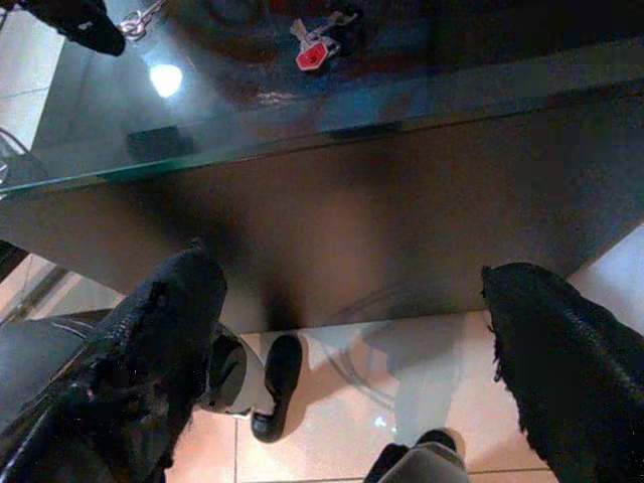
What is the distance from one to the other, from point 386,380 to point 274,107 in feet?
1.775

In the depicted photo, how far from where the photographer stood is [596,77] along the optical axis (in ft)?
0.790

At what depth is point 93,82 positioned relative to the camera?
0.361 meters

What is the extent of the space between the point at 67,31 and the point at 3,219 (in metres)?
0.169

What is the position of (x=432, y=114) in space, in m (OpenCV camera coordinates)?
(0.071, -0.078, 0.259)

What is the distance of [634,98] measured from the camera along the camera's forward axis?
0.840 feet

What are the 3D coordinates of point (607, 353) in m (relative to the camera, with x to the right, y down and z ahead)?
(0.046, 0.019, 0.064)

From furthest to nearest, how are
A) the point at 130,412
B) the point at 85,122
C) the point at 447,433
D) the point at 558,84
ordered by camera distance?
the point at 447,433
the point at 85,122
the point at 558,84
the point at 130,412

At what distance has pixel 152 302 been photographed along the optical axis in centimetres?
7.3

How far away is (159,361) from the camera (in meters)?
0.069

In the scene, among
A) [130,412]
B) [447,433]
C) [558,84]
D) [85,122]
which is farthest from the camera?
[447,433]

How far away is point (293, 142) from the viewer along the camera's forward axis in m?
0.279

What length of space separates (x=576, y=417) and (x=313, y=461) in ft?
2.257

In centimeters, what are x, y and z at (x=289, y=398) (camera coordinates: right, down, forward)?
(-5.6, 28.7, 71.3)

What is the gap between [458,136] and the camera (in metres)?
0.280

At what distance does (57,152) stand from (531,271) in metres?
0.358

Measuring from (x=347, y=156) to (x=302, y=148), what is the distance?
0.114 ft

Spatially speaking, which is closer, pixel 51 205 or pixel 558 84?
pixel 558 84

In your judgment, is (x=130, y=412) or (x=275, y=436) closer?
(x=130, y=412)

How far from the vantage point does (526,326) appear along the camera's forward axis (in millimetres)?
82

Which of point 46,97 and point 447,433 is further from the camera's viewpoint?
point 447,433

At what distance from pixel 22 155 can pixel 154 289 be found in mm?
326

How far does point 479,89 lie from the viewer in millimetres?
248
